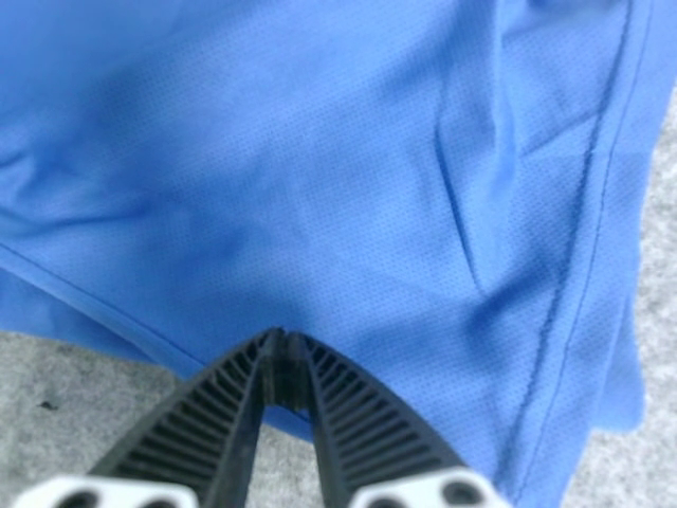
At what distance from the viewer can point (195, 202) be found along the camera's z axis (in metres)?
0.157

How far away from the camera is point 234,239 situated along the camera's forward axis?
154 mm

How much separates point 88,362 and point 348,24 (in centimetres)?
13.8

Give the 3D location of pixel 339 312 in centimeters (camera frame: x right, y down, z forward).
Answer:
(0.2, 2.0, 14.9)

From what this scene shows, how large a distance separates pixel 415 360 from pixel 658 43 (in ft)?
0.415

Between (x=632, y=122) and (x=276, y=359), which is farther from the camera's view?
(x=632, y=122)

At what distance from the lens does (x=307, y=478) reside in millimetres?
146

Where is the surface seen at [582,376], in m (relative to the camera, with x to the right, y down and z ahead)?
(0.074, 0.037, 0.142)

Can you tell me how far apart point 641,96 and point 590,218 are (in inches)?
1.68

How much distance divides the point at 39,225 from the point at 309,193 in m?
0.089

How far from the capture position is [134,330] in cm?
14.9

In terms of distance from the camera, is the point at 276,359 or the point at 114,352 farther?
the point at 114,352

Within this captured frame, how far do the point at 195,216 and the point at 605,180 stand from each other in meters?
0.131

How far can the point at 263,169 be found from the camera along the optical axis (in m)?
0.156

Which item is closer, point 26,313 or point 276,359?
point 276,359

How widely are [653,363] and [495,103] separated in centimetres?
9.2

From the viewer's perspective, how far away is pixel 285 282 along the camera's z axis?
0.493ft

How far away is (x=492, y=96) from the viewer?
15.1 cm

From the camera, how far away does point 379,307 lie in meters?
0.150

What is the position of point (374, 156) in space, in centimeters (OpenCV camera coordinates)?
(1.4, -3.0, 15.5)

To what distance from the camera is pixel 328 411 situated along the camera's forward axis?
0.308ft
